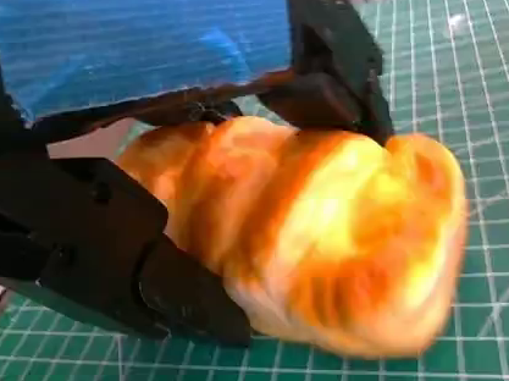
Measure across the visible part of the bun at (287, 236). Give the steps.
Actual size ≈ 5.5 cm
Opposite edges: (277, 336), (298, 130)
Size in pixels = √((298 − 277)² + (336 − 130)²) = 207 px
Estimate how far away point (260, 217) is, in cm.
11.7
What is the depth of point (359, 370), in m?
0.121
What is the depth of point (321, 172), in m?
0.117
